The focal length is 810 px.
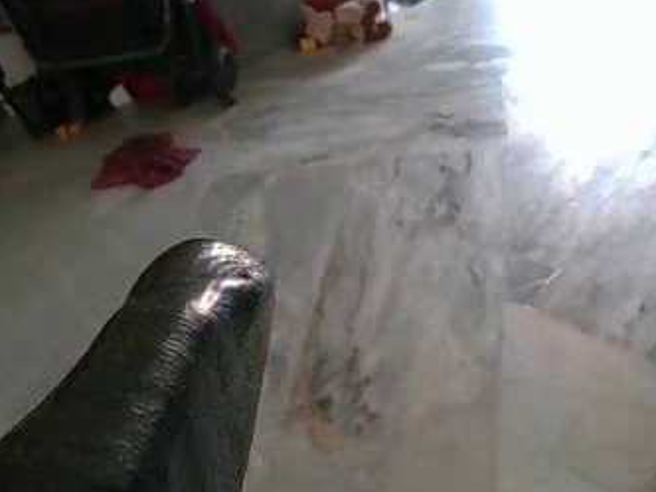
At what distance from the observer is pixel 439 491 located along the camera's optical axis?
983mm

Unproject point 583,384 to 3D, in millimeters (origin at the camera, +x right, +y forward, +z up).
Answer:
(348, 1062, -188)

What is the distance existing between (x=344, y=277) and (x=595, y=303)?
0.416m

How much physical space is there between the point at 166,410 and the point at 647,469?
98.5cm

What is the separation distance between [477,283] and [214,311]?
121.6 centimetres

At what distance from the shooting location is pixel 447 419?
42.04 inches

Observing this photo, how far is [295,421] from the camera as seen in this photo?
1130 millimetres

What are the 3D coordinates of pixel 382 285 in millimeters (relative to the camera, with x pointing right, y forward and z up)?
(92, 1324, -64)

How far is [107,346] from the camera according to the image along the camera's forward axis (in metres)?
0.083

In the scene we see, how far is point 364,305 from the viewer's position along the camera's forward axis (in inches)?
50.91

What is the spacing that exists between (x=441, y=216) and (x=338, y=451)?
527 mm

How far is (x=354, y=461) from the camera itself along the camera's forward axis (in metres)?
1.051

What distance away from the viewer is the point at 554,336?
3.760ft

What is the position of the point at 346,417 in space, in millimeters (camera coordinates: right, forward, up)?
(28, 1114, -235)

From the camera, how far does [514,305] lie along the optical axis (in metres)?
1.215

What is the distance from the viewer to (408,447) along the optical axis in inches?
41.23

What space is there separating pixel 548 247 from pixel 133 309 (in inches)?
50.16
